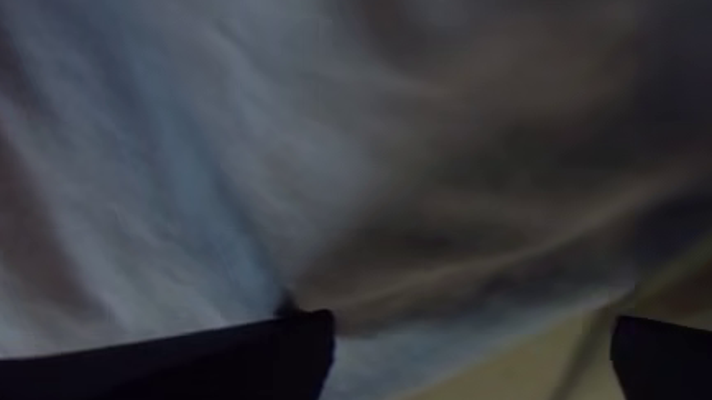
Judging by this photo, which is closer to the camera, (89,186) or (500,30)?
(500,30)

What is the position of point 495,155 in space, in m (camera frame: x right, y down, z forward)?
(0.019, -0.006, 0.077)

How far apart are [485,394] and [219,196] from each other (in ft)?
0.27

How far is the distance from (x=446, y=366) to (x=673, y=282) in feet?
0.17

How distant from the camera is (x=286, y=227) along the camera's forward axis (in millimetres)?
94

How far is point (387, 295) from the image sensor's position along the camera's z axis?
103mm

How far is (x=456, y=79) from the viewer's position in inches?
2.72

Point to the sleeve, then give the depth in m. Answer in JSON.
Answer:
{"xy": [346, 137], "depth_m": 0.078}

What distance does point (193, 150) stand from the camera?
0.279 feet

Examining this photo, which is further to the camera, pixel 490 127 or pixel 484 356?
pixel 484 356

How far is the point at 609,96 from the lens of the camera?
0.07 meters

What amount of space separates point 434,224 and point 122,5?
0.06 metres

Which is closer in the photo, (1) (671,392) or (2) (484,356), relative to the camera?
(1) (671,392)

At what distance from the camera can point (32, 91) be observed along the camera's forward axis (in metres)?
0.08

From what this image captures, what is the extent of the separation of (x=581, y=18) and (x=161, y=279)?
0.300ft

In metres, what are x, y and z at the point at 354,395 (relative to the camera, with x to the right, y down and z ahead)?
(-0.002, 0.049, 0.136)

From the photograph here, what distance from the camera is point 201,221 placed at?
0.315 feet

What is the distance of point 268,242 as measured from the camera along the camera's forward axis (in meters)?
0.10
